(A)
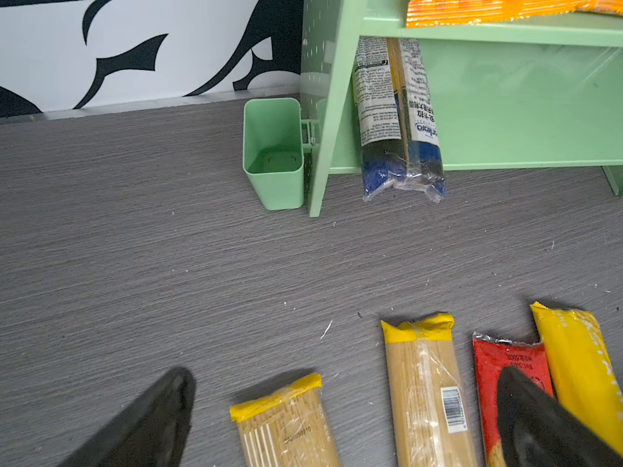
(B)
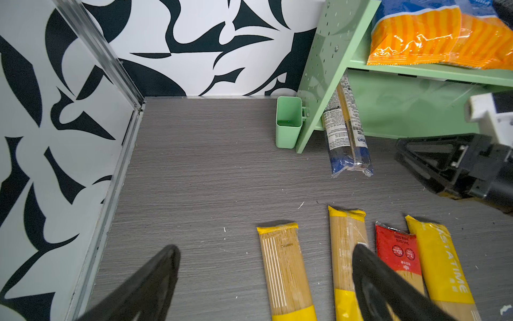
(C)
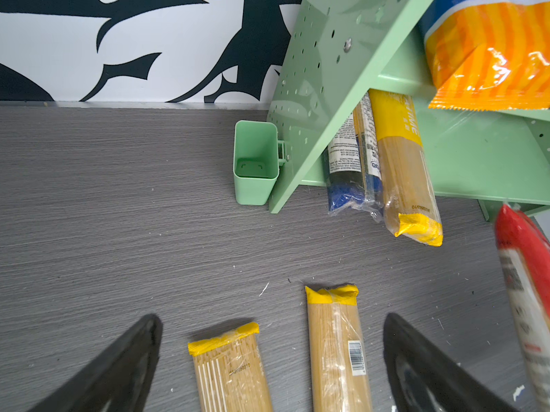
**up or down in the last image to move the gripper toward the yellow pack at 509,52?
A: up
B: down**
A

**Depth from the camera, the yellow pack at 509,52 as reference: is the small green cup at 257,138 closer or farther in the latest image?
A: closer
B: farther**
B

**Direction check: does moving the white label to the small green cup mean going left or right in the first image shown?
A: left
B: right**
A

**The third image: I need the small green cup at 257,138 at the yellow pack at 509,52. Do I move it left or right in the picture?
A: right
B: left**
A

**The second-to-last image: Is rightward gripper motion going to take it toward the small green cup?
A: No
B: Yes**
B

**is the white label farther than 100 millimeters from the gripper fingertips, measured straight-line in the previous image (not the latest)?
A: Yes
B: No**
A

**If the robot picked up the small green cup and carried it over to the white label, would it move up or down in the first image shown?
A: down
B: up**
A

